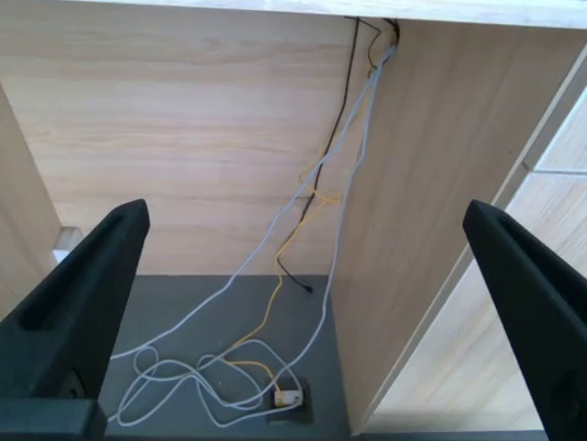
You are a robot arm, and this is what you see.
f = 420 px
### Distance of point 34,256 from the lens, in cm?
92.1 centimeters or so.

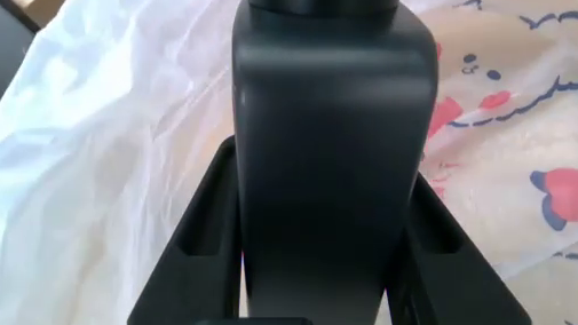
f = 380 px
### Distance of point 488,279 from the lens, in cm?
7.7 centimeters or so.

